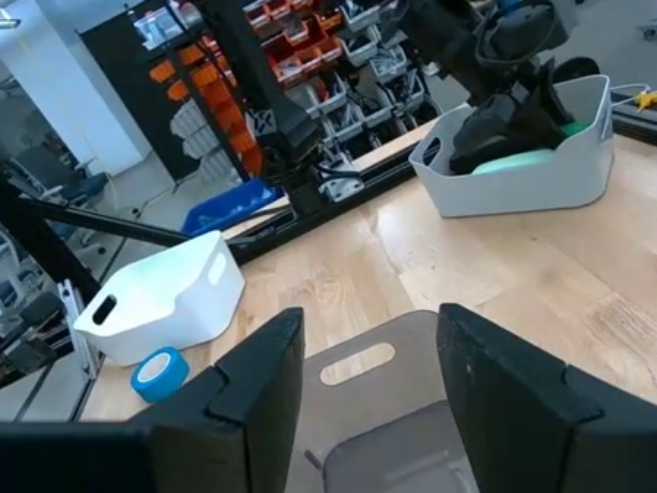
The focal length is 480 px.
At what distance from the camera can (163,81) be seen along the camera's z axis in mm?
2687

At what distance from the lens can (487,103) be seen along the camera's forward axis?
453mm

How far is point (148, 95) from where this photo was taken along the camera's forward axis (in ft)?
14.29

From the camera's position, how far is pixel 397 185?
0.70 m

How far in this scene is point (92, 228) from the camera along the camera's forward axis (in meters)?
0.66

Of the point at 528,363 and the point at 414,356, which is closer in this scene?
the point at 528,363

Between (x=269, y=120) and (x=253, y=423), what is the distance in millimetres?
597

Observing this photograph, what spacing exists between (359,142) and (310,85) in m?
0.35

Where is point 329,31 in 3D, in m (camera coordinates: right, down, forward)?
(0.006, -0.963, 2.114)

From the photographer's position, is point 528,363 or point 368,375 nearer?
point 528,363

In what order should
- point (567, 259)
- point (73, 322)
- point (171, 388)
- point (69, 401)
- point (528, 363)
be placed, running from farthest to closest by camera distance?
point (73, 322) → point (69, 401) → point (171, 388) → point (567, 259) → point (528, 363)

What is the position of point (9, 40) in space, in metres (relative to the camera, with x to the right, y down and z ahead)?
(-2.891, -1.869, 4.219)

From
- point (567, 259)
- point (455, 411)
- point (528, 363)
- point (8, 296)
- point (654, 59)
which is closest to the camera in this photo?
point (528, 363)

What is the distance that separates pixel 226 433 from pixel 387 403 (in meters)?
0.32

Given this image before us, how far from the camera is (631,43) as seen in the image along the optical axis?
286.6cm

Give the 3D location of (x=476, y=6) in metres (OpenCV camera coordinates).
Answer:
(0.134, -0.219, 0.430)

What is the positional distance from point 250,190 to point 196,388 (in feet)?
8.43

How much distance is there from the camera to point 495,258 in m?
0.47

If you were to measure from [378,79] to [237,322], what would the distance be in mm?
1876

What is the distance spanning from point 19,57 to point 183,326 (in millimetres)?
4917

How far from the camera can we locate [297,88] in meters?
2.21

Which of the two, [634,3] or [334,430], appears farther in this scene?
[634,3]

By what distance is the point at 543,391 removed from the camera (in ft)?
0.22
